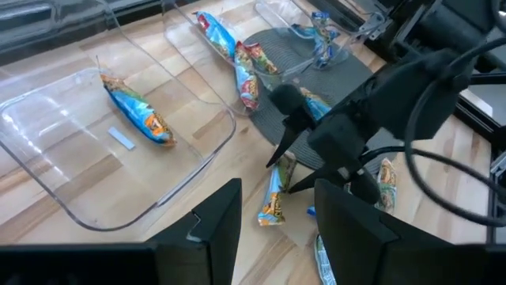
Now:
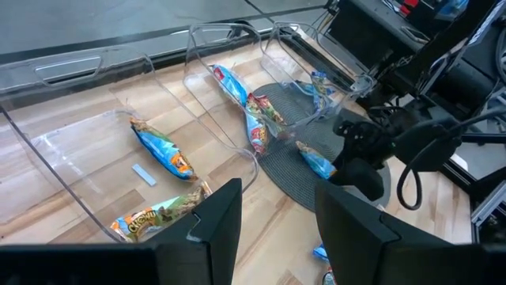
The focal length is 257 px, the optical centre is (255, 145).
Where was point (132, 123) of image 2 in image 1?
[104, 83]
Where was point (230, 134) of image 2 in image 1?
[218, 89]
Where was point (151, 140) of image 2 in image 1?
[125, 101]
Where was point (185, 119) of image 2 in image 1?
[165, 75]
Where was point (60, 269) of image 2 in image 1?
on the gripper
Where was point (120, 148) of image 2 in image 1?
[96, 109]
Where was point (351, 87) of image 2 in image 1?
[360, 28]
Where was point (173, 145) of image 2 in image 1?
[147, 105]
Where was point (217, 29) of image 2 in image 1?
out of view
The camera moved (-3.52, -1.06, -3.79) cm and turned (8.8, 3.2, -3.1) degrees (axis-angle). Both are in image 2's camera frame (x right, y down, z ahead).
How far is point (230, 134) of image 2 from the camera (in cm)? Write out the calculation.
Same point in image 1: (218, 89)
Lens distortion: small
With the camera's turn undone = (218, 89) rotated by (-8.8, -3.2, 3.1) degrees = (206, 127)
Parallax in x = 206 - 230 = -24 px
Pixels from centre = 206 - 255 = -49 px
Depth = (focal length * move right - pixels from centre * move ahead) / parallax = (257 * (-3.52) - (-49) * (-3.79)) / (-24) = (-904.64 - 185.71) / (-24) = -1090.35 / (-24) = 45.4 cm
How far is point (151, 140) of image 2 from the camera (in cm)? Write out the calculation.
Same point in image 1: (125, 101)
Lens distortion: small
With the camera's turn undone = (125, 101) rotated by (-8.8, -3.2, 3.1) degrees = (110, 133)
Parallax in x = 110 - 151 = -41 px
Pixels from centre = 110 - 255 = -145 px
Depth = (focal length * move right - pixels from centre * move ahead) / parallax = (257 * (-3.52) - (-145) * (-3.79)) / (-41) = (-904.64 - 549.55) / (-41) = -1454.19 / (-41) = 35.5 cm
